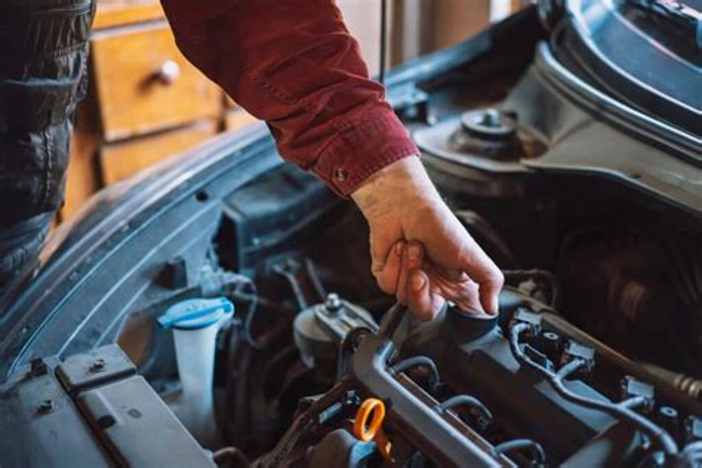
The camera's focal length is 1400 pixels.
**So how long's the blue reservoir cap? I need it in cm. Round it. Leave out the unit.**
8

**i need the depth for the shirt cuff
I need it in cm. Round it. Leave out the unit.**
140

